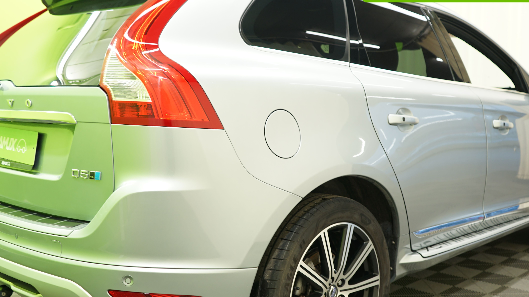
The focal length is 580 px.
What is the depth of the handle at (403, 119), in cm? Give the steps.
Edge pixels: (387, 119), (419, 120)
Physical size ~ 12.9 cm
Size in the image = sqrt((419 - 387)**2 + (120 - 119)**2) = 32 px
Distance = focal length * physical size / size in the image = 580 * 12.9 / 32 = 233.8 cm
